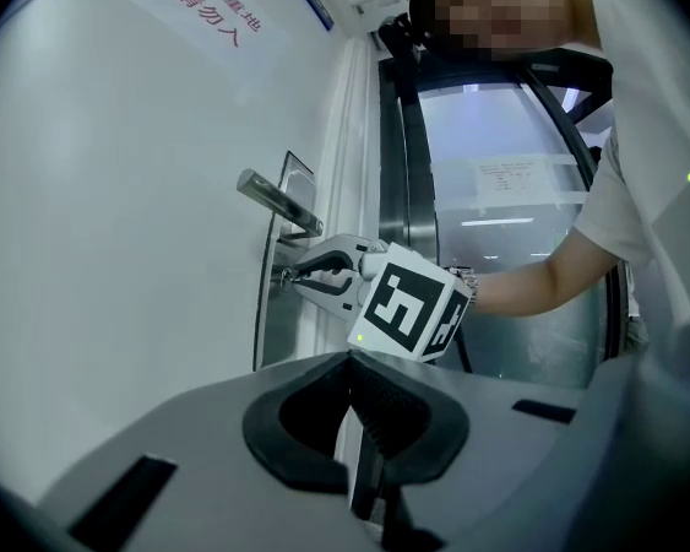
- What depth would a depth sensor at the camera report for pixel (221, 373)? No need to be exact.
- Approximately 175mm.
- Need depth of pixel (440, 330) from the camera. No need to be exact.
- Approximately 116mm.
- If I'm looking through this camera, how far away is pixel (269, 151)? No need to be exact.
- Approximately 221mm.
- Pixel (305, 324) or pixel (418, 282): which one is farther away from the camera?
- Pixel (305, 324).
- Camera-to-pixel (508, 325) range? No need to be exact.
- Approximately 482mm.
- Checking: how far is pixel (487, 134) from my camera right now? No need to be exact.
- Approximately 548mm.
